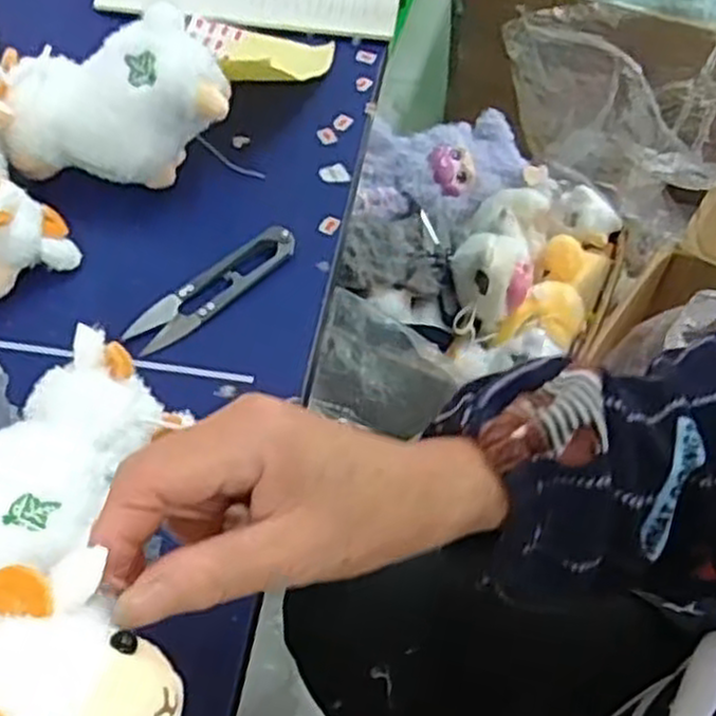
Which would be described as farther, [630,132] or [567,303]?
[567,303]

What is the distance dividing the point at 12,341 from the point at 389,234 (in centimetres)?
44.6

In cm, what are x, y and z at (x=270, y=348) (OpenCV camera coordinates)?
(-4.5, -0.4, 42.1)

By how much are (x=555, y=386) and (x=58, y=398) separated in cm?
20.5

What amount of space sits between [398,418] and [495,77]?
72.4cm

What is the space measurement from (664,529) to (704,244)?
0.60 meters

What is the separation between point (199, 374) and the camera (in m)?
0.41

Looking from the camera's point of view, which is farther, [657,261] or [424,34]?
[424,34]

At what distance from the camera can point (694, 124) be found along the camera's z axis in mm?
821

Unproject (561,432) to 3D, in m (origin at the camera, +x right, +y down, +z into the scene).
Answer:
(0.076, 0.028, 0.292)

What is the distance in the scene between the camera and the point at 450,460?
0.947 feet

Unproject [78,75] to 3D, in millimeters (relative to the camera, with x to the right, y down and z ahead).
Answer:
(-140, -142, 432)

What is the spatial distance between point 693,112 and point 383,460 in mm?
712

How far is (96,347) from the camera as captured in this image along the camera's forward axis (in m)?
0.35

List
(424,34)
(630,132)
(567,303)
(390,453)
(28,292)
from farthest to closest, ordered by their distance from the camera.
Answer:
(424,34) > (567,303) > (630,132) > (28,292) > (390,453)

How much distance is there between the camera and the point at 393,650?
45.8cm

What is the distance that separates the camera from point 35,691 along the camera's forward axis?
0.724ft

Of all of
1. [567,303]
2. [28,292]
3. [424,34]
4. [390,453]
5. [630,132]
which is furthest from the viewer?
[424,34]

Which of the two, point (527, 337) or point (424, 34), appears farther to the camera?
point (424, 34)

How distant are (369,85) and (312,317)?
18.4 centimetres

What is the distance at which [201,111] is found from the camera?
1.444ft

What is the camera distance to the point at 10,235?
40.9 cm

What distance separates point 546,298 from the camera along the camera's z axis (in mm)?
787
